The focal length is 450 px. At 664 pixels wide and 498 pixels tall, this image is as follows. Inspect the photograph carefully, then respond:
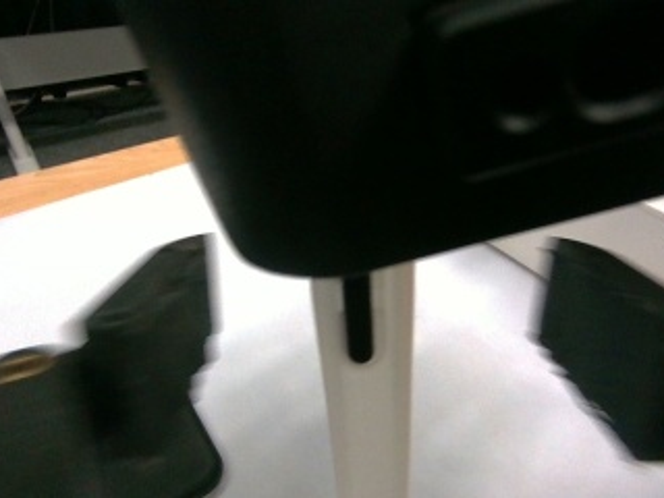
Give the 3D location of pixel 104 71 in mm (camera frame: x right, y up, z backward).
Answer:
(-788, 616, -1562)

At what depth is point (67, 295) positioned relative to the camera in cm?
29.9

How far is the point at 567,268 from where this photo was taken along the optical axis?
4.25 inches

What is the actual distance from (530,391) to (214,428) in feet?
0.605

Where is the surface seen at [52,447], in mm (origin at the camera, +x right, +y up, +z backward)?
(-38, -27, -62)

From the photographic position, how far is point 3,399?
7.0cm

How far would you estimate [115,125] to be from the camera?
1.814 meters

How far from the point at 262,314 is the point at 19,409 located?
232 millimetres

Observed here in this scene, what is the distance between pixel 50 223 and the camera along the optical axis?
35.5 cm

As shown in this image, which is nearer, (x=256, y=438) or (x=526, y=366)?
(x=256, y=438)

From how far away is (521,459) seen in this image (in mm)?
237

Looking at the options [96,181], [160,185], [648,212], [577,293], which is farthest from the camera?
[96,181]

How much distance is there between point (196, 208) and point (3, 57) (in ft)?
4.675

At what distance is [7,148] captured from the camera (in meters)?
1.614

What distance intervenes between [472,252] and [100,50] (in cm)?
159.4

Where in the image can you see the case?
(368, 416)

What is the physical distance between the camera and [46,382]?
2.89 inches

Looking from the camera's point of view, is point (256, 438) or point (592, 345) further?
point (256, 438)
